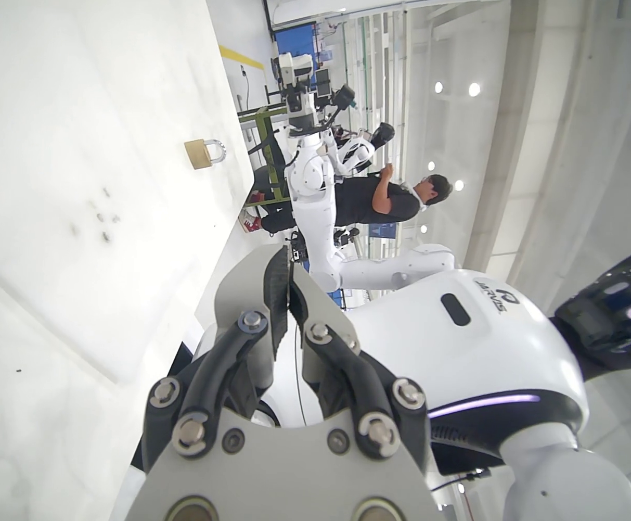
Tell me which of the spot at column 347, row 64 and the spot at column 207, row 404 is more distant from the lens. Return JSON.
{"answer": "spot at column 347, row 64"}

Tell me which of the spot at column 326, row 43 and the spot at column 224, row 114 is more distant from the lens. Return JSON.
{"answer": "spot at column 326, row 43"}

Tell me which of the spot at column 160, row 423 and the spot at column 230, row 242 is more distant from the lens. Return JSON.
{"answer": "spot at column 230, row 242"}

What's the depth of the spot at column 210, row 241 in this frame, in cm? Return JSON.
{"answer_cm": 44.2}

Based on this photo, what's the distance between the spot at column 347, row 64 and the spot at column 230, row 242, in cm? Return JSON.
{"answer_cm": 483.4}

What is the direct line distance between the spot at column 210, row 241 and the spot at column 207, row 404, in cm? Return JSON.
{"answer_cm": 42.0}

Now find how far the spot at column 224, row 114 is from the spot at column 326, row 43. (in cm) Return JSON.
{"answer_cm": 564.7}

